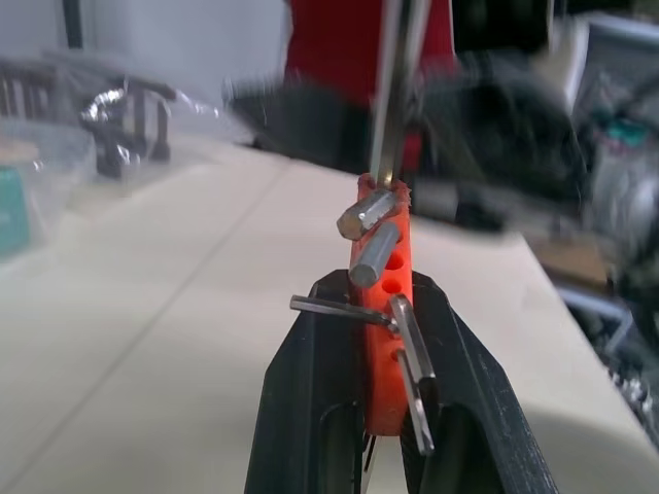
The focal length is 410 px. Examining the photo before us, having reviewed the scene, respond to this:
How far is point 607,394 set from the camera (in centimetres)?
33.7

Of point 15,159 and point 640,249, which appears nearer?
point 640,249

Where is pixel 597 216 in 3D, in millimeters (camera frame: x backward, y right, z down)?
(-208, 139, -17)

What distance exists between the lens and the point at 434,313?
72mm

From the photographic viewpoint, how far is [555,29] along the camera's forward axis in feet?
0.418

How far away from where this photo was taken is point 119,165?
0.438 m

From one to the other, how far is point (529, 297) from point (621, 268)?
0.239 meters

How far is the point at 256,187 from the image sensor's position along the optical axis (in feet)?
1.794

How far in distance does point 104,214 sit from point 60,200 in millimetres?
52

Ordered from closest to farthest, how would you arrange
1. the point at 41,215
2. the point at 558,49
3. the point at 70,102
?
1. the point at 558,49
2. the point at 41,215
3. the point at 70,102

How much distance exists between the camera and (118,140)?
1.406 feet

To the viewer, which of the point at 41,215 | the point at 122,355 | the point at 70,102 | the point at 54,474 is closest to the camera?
the point at 54,474

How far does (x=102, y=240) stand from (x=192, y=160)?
240mm

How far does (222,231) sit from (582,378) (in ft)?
1.200

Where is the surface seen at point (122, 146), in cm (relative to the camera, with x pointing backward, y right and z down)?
(-43.4, -22.5, -11.2)

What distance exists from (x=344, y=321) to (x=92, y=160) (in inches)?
16.02

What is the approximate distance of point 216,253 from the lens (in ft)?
1.270

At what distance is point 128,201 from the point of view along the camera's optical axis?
0.435m

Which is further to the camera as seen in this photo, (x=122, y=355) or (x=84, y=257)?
(x=84, y=257)

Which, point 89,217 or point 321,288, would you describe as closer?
point 321,288

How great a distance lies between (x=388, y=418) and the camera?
6.5 cm

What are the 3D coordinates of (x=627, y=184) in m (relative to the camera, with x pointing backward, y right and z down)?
(-0.198, 0.147, -0.032)

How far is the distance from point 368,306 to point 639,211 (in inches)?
7.87
